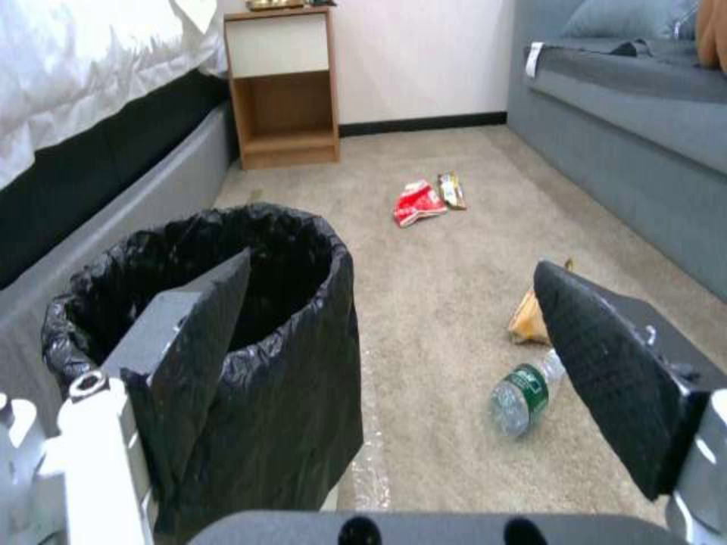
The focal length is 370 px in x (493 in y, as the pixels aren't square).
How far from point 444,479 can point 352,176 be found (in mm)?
1016

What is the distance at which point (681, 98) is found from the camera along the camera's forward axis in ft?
2.529

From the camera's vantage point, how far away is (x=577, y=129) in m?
1.173

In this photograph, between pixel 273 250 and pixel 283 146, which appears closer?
pixel 273 250

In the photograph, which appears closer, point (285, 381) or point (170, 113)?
point (285, 381)

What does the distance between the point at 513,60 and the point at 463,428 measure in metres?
1.522

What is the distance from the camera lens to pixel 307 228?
1.431 feet

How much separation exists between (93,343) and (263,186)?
1056 millimetres

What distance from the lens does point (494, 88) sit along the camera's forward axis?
1772 mm

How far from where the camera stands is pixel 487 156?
149.5cm

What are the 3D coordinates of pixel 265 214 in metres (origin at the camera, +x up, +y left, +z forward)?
(0.053, 0.120, 0.459)

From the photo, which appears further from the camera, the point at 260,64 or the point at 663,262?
the point at 260,64

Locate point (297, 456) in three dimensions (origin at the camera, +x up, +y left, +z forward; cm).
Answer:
(-12.0, 5.6, 32.2)

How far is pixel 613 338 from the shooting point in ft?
0.311

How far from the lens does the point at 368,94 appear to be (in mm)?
1751

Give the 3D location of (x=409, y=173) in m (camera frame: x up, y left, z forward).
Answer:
(0.276, -0.175, 1.385)

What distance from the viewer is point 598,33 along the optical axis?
1.299 meters

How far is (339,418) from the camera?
374 mm

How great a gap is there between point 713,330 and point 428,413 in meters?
0.578

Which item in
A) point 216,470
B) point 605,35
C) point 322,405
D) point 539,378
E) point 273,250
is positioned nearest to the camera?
point 216,470

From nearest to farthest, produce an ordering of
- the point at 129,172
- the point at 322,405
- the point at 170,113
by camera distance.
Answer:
the point at 322,405 → the point at 129,172 → the point at 170,113

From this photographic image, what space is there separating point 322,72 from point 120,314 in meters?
1.425

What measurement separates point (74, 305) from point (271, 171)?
1.195 metres
